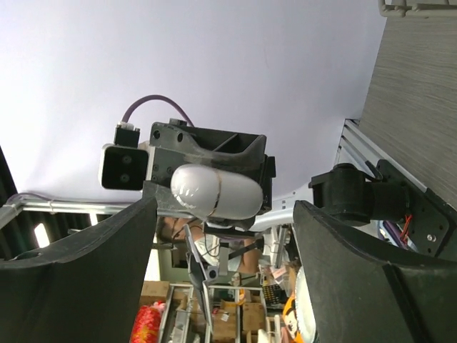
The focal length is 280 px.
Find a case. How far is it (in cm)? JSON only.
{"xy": [218, 191], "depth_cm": 13.3}
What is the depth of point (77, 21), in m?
0.604
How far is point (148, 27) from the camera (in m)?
0.611
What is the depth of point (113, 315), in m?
0.093
